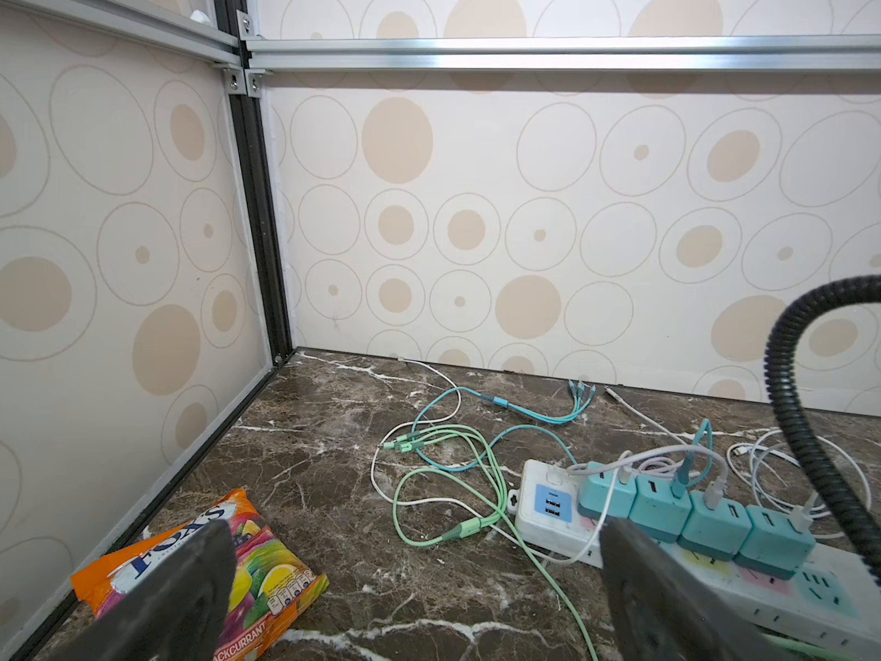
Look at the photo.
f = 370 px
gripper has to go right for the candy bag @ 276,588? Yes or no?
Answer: no
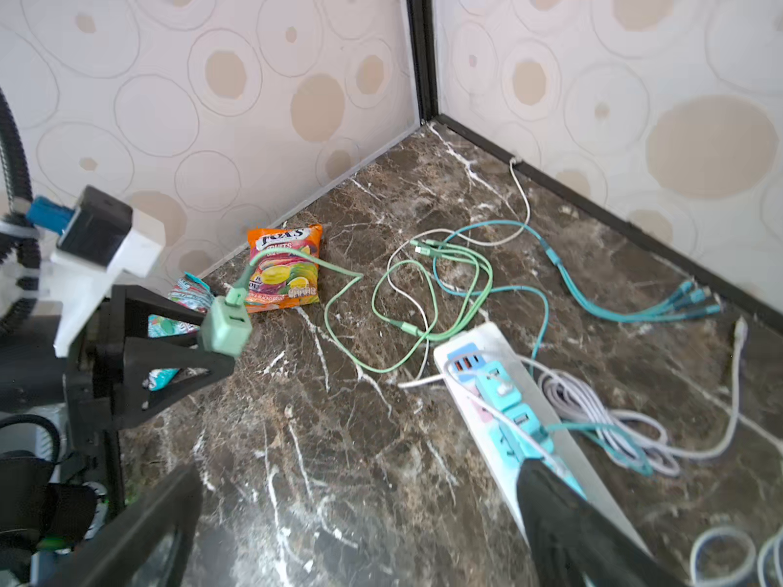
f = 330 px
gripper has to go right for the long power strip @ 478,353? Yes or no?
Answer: yes
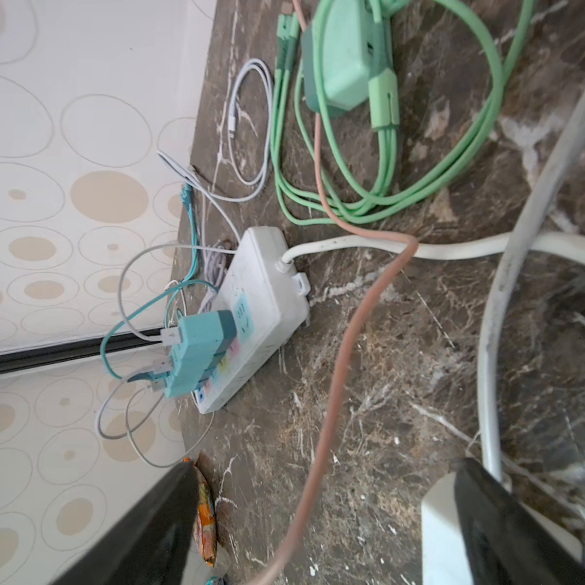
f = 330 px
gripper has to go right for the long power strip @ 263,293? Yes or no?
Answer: no
